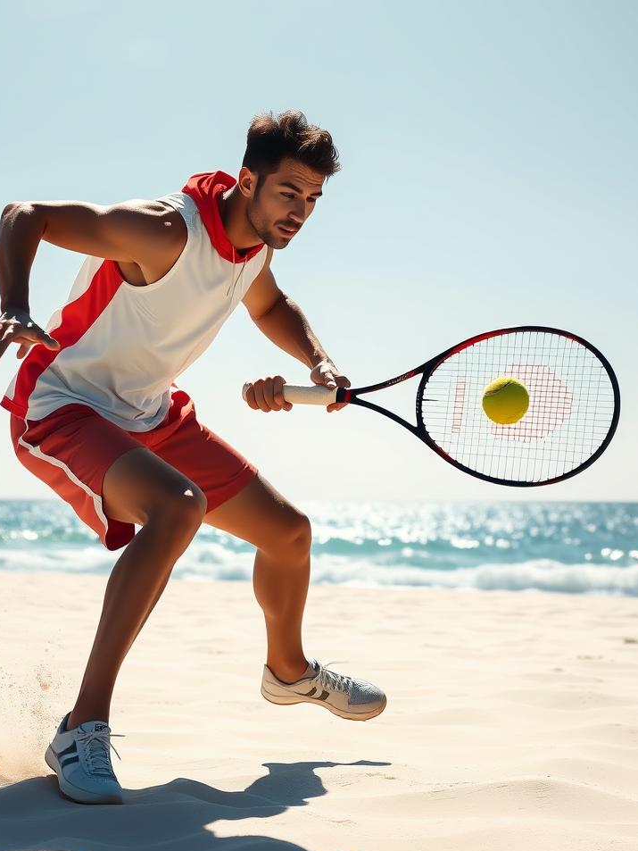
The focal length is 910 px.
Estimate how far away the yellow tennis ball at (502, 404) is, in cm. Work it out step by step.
Opposite edges: (481, 401), (529, 401)
Real size ≈ 16.7 cm
Size in the image = 529 − 481 = 48 px
Depth = focal length × real size ÷ size in the image = 910 × 16.7 ÷ 48 = 316.6 cm
